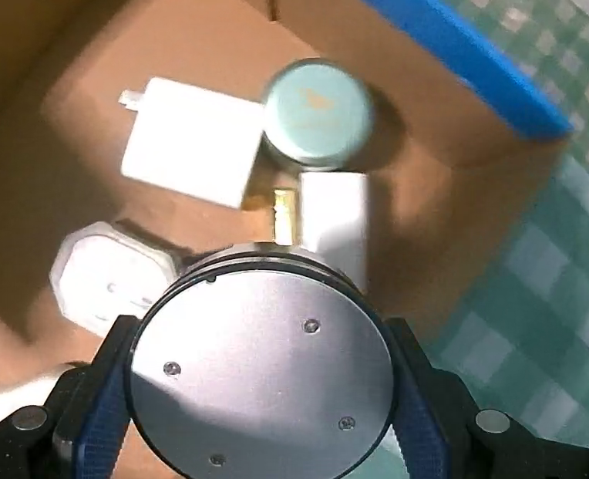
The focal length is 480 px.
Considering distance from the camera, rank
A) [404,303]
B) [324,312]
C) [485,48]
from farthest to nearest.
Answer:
[404,303] → [485,48] → [324,312]

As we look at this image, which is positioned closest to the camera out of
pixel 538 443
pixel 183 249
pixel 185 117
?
pixel 538 443

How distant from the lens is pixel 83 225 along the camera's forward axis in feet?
0.772

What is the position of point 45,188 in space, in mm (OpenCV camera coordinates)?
(-135, -26, 234)

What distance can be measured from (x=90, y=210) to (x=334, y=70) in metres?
0.146

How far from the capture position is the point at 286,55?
23.9cm

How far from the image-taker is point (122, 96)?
217 mm

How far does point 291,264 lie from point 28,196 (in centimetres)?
20.2

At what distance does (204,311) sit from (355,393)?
38mm

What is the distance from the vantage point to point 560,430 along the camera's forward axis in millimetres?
249

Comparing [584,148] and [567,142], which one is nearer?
[567,142]

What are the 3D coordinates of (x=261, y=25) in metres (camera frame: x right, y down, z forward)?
(-0.017, -0.115, 0.238)

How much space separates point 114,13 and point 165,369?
0.219 metres

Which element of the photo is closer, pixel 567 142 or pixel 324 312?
pixel 324 312

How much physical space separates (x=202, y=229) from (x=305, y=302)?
14.9 cm

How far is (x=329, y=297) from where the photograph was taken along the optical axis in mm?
99

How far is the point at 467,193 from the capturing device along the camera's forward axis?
0.626 feet

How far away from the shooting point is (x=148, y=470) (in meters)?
0.239

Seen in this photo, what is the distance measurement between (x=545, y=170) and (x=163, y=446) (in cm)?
13.3

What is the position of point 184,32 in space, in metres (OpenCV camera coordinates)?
(-0.059, -0.112, 0.236)

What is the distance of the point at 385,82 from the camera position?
0.205 metres

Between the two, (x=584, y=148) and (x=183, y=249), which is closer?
(x=183, y=249)

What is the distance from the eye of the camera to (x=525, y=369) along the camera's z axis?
9.74 inches
